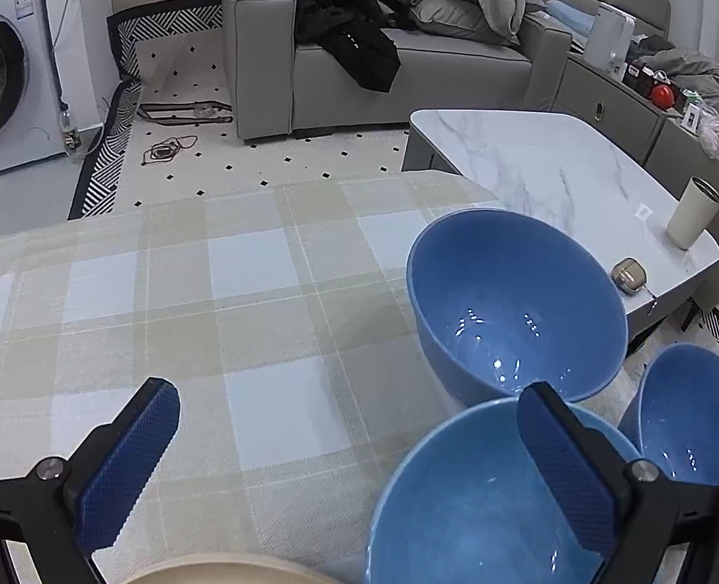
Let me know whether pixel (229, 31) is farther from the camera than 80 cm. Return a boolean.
True
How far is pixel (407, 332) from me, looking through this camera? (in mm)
Looks like 380 mm.
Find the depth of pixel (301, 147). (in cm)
The depth is 158.0 cm.
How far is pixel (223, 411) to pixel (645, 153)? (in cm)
approx 140.1 cm
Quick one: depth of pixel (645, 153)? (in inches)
Depth: 40.9 in.
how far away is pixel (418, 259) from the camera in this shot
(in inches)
Pixel (418, 259) sits about 12.4 in away.
